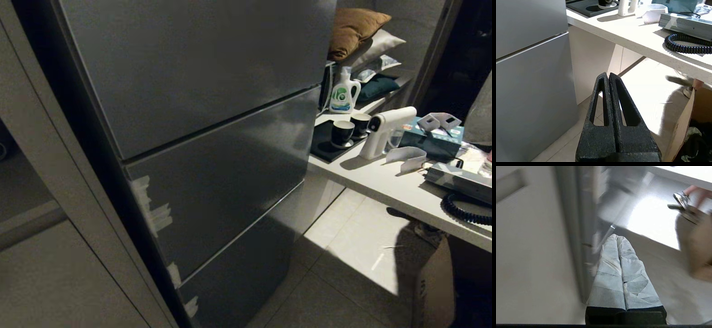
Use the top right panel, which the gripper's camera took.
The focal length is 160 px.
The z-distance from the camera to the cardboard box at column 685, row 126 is 719 mm.
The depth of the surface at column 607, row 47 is 1060 mm.
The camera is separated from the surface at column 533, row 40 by 572 mm.
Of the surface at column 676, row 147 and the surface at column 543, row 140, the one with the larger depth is the surface at column 543, row 140.
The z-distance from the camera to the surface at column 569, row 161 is 858 mm.
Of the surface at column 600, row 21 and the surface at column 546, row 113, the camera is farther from the surface at column 546, row 113.
